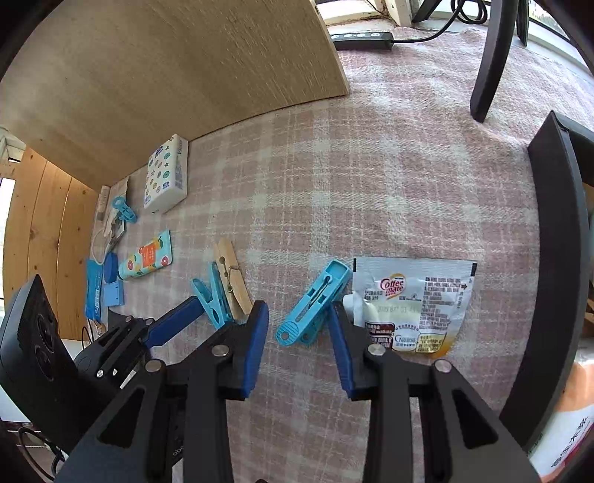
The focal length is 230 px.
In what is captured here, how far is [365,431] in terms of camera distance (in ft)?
0.360

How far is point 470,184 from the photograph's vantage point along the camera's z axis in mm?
105

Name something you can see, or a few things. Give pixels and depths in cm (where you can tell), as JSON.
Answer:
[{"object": "black container", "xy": [556, 260]}, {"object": "checked cloth", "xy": [371, 167], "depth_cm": 13.3}]

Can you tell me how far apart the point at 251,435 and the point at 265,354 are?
8.6cm

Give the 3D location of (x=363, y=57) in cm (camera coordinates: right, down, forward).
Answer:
(5.7, -16.6, 14.2)

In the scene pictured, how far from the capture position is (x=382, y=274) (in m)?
0.102

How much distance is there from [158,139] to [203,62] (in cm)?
13.0

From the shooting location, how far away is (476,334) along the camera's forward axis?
93 millimetres

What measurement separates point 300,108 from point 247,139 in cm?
5.4

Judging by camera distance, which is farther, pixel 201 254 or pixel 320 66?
pixel 201 254

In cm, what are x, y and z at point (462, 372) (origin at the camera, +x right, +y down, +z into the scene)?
(9.6, 7.3, 9.3)

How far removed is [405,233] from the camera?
0.393 ft

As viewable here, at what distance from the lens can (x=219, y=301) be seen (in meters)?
0.157

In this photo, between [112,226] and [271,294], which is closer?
[271,294]

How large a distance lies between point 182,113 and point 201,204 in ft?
0.317

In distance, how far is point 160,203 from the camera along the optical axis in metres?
0.197

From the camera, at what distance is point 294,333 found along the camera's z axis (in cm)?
11.3

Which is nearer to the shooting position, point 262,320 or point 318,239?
point 262,320
